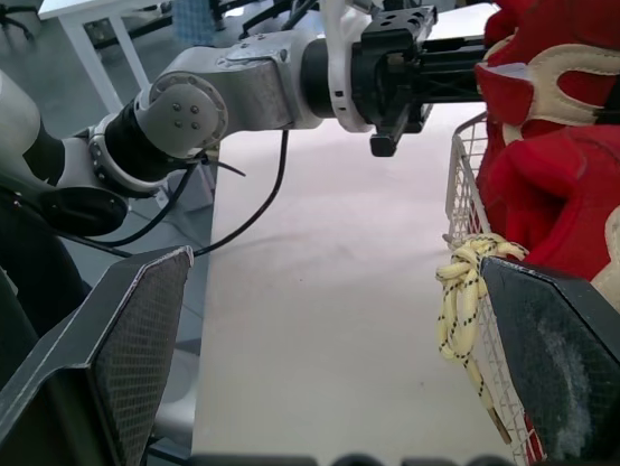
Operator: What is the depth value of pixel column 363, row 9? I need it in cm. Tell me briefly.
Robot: I'd say 24.3 centimetres.
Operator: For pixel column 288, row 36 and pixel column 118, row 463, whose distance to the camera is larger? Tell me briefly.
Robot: Pixel column 288, row 36, it's more distant.
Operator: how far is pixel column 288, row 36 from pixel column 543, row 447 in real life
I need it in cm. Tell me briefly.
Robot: ~25.8 centimetres
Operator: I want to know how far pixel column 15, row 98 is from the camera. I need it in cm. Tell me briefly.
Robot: About 27.5 centimetres from the camera.
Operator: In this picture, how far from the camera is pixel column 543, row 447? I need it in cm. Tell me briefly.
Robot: It's 7.6 centimetres away.
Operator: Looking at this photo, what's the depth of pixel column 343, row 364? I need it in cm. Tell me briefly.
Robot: 29.4 centimetres.
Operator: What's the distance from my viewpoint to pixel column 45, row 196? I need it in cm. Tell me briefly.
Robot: About 30.8 centimetres.
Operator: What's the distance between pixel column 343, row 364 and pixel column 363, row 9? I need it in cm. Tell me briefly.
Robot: It's about 21.8 centimetres.
